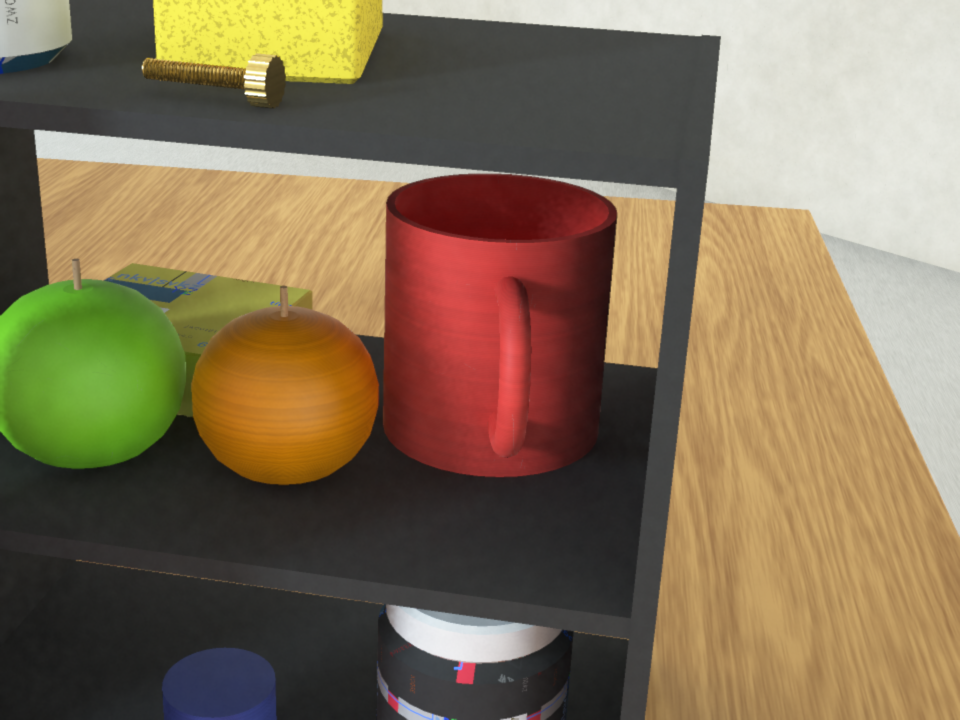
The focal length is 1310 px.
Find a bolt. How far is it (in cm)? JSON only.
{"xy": [252, 78], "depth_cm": 35.3}
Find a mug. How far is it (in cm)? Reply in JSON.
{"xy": [463, 325], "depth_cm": 43.9}
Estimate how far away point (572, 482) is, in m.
0.459
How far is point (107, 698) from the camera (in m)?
0.554
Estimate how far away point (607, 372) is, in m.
0.546
